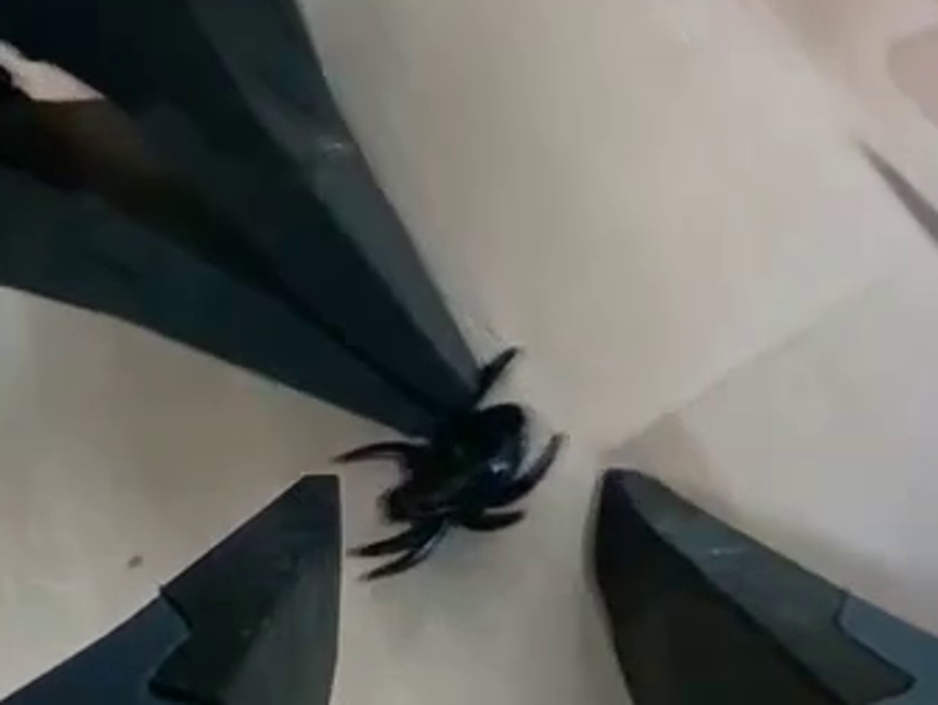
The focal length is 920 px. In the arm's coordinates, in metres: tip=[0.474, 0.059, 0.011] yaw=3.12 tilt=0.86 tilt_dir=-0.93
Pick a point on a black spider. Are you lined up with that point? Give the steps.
Black spider: pixel (456, 470)
Where the gripper would land if lowered vertically: (521, 537)
Error right in the image: about -0.006 m
Error up in the image: about 0.008 m
Image right, in the arm's axes = (cos(yaw), sin(yaw)) = (cos(3.12), sin(3.12)) = (-1.000, 0.022)
Image up, in the arm's axes = (-sin(yaw), cos(yaw)) = (-0.022, -1.000)
Move = error right * image right + error up * image up = -0.006 * (-1.000, 0.022) + 0.008 * (-0.022, -1.000) = (0.006, -0.008) m
New position = tip + move = (0.474, 0.059) + (0.006, -0.008) = (0.480, 0.051) m
Distance to move = sqrt(0.006^2 + (-0.008)^2) = 0.010 m
Lined up (within 0.02 m)? 0.010 < 0.02, so yes
